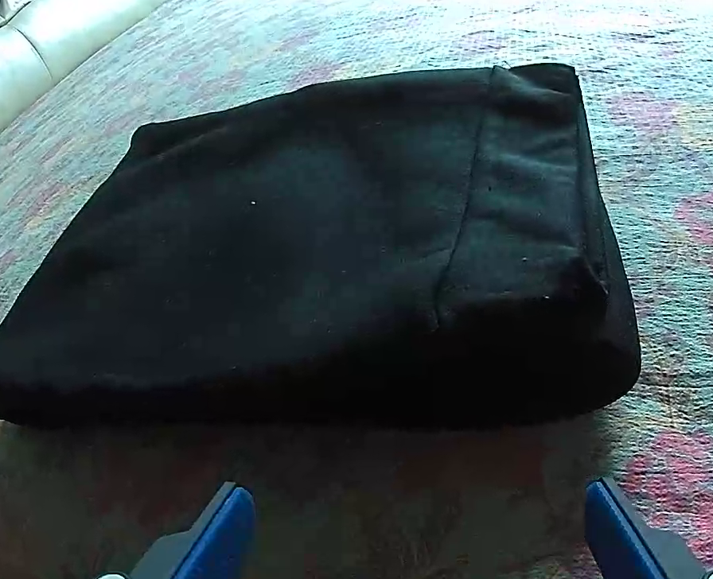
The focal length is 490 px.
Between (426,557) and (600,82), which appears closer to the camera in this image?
(426,557)

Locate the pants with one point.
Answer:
(323, 263)

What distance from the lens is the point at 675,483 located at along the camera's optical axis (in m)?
0.134

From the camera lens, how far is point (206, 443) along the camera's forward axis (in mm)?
210

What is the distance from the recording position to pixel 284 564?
0.163m

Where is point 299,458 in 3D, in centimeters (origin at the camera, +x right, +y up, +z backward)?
(-2.4, -6.8, -19.1)

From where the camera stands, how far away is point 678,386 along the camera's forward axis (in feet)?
0.516

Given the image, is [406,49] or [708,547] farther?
[406,49]

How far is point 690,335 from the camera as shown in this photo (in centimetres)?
17.1

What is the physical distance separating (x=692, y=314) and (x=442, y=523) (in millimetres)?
141

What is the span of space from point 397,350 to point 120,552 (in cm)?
16.6

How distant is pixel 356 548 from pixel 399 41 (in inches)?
20.81

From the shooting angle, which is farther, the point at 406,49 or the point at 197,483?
the point at 406,49

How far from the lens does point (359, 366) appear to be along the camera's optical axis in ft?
0.504

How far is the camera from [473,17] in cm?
53.4

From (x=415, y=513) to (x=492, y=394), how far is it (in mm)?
53

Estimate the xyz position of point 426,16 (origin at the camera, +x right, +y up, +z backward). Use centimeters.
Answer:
(7.9, 36.5, -57.1)

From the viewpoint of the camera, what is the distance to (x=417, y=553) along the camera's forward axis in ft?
0.497
